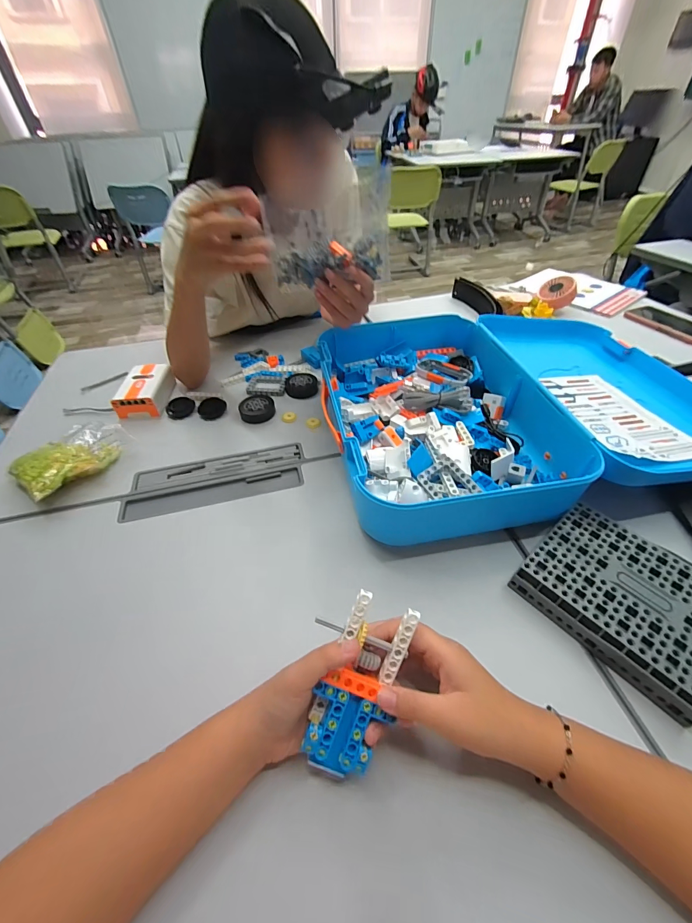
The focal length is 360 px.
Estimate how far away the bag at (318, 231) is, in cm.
46.3
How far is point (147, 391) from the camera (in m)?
0.627
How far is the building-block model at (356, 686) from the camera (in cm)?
28.5
